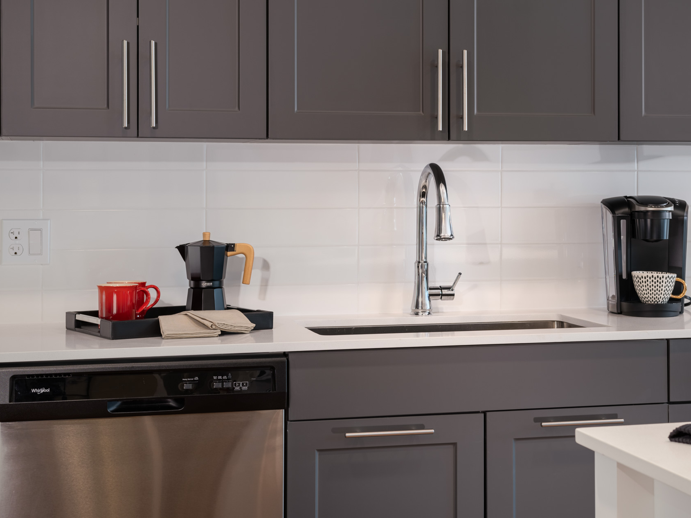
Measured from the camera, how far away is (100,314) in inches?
69.7

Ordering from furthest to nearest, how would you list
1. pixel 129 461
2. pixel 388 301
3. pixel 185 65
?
pixel 388 301 > pixel 185 65 > pixel 129 461

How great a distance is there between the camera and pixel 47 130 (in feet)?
5.72

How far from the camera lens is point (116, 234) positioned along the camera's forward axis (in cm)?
205

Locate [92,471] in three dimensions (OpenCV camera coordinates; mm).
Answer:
(-578, 485, 1473)

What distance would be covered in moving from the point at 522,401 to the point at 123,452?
986 millimetres

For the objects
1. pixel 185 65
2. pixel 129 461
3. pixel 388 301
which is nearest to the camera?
pixel 129 461

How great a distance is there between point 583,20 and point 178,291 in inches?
59.6

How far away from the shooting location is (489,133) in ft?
6.16

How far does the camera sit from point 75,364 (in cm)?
150

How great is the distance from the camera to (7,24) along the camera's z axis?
1.72m

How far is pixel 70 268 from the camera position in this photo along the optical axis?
204 centimetres

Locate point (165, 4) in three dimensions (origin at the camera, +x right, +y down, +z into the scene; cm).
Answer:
(-49, -70, 176)

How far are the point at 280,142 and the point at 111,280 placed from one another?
696 mm

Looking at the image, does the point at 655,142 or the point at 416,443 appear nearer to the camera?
the point at 416,443

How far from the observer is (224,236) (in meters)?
2.10

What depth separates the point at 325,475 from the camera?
1.57 meters

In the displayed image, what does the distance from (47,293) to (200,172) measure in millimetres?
612

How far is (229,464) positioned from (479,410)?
0.63 meters

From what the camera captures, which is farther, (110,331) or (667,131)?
(667,131)

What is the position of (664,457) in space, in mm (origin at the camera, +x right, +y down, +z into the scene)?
(360, 225, 713)

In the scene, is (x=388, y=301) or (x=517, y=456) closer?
(x=517, y=456)

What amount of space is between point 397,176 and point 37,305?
48.3 inches
